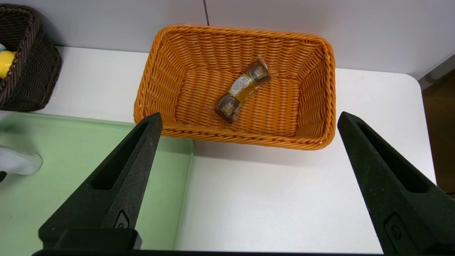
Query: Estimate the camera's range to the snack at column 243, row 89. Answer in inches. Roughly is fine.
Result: About 15 in.
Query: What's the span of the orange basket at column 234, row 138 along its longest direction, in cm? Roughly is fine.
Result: It comes to about 30 cm.
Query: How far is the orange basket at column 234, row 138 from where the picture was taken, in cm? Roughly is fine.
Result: Around 32 cm.
